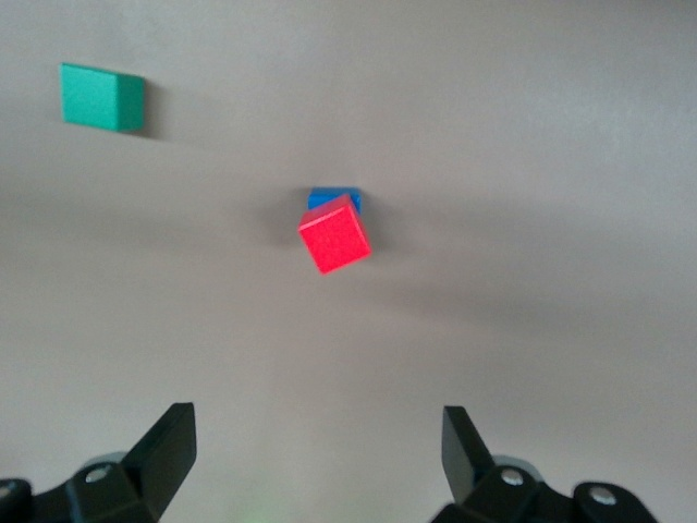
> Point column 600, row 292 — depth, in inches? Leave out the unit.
19
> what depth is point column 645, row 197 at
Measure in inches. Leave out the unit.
18
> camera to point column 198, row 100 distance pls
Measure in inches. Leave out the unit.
16
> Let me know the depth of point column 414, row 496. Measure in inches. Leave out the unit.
24
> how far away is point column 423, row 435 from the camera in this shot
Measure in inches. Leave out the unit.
22
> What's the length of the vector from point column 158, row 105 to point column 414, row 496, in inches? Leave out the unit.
23
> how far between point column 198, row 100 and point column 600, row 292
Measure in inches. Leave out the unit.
19
